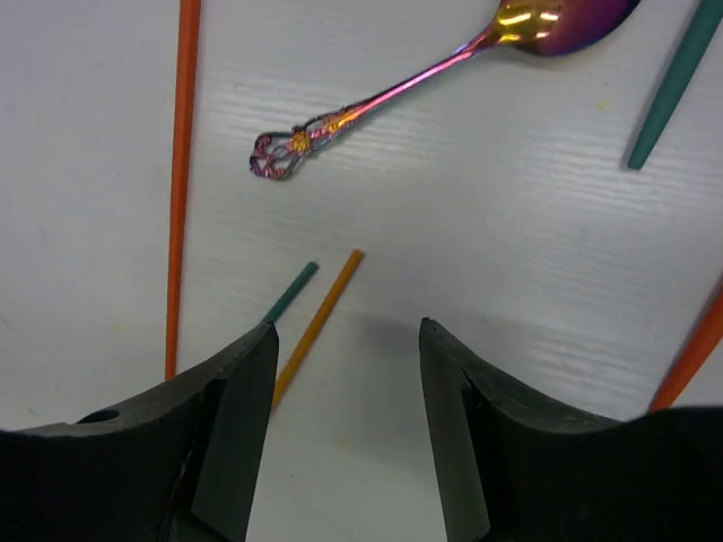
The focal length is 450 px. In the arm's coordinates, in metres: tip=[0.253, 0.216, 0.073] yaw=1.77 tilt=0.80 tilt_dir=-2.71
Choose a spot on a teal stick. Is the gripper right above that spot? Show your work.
Teal stick: at (293, 293)
Where the gripper would land: (378, 307)
Offset right in the image ≈ -0.039 m
Offset up in the image ≈ 0.006 m
Image right, in the arm's axes = (cos(yaw), sin(yaw)) = (cos(1.77), sin(1.77)) = (-0.198, 0.980)
Image up, in the arm's axes = (-sin(yaw), cos(yaw)) = (-0.980, -0.198)
Move = offset right · image right + offset up · image up = -0.039 · (-0.198, 0.980) + 0.006 · (-0.980, -0.198) = (0.002, -0.039) m
Goal = tip + move = (0.253, 0.216) + (0.002, -0.039) = (0.255, 0.177) m
Length of the move = √(0.002² + (-0.039)²) = 0.039 m
Lined up (within 0.02 m)? 0.039 ≥ 0.02, so no
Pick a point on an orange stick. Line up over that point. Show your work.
Orange stick: at (320, 322)
Where the gripper would land: (378, 307)
Offset right in the image ≈ -0.026 m
Offset up in the image ≈ -0.008 m
Image right, in the arm's axes = (cos(yaw), sin(yaw)) = (cos(1.77), sin(1.77)) = (-0.198, 0.980)
Image up, in the arm's axes = (-sin(yaw), cos(yaw)) = (-0.980, -0.198)
Move = offset right · image right + offset up · image up = -0.026 · (-0.198, 0.980) + (-0.008) · (-0.980, -0.198) = (0.013, -0.024) m
Goal = tip + move = (0.253, 0.216) + (0.013, -0.024) = (0.266, 0.192) m
Length of the move = √(0.013² + (-0.024)²) = 0.027 m
Already lined up (within 0.02 m)? 0.027 ≥ 0.02, so no
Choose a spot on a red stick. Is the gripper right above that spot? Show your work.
Red stick: at (181, 169)
Where the gripper would land: (378, 307)
Offset right in the image ≈ -0.089 m
Offset up in the image ≈ 0.062 m
Image right, in the arm's axes = (cos(yaw), sin(yaw)) = (cos(1.77), sin(1.77)) = (-0.198, 0.980)
Image up, in the arm's axes = (-sin(yaw), cos(yaw)) = (-0.980, -0.198)
Move = offset right · image right + offset up · image up = -0.089 · (-0.198, 0.980) + 0.062 · (-0.980, -0.198) = (-0.043, -0.099) m
Goal = tip + move = (0.253, 0.216) + (-0.043, -0.099) = (0.210, 0.117) m
Length of the move = √((-0.043)² + (-0.099)²) = 0.108 m
Lined up (within 0.02 m)? 0.108 ≥ 0.02, so no
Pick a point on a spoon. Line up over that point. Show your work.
Spoon: at (384, 96)
Where the gripper would land: (378, 307)
Offset right in the image ≈ 0.006 m
Offset up in the image ≈ 0.086 m
Image right, in the arm's axes = (cos(yaw), sin(yaw)) = (cos(1.77), sin(1.77)) = (-0.198, 0.980)
Image up, in the arm's axes = (-sin(yaw), cos(yaw)) = (-0.980, -0.198)
Move = offset right · image right + offset up · image up = 0.006 · (-0.198, 0.980) + 0.086 · (-0.980, -0.198) = (-0.085, -0.011) m
Goal = tip + move = (0.253, 0.216) + (-0.085, -0.011) = (0.168, 0.205) m
Length of the move = √((-0.085)² + (-0.011)²) = 0.086 m
Already lined up (within 0.02 m)? 0.086 ≥ 0.02, so no
